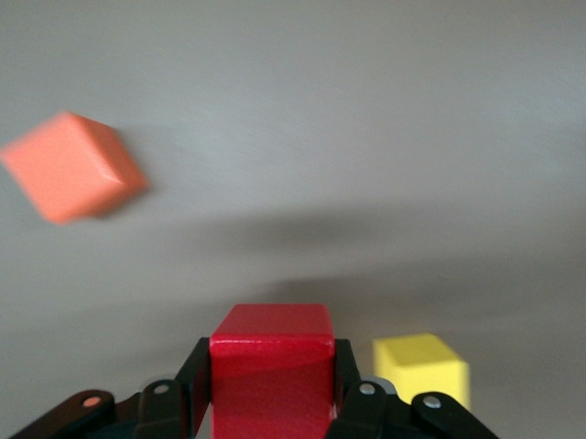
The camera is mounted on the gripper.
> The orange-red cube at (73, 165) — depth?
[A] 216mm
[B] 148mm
A
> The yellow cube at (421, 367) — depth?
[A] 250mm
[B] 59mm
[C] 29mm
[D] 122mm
A
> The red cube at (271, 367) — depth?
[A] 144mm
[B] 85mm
A
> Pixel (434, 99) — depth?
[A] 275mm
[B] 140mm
A
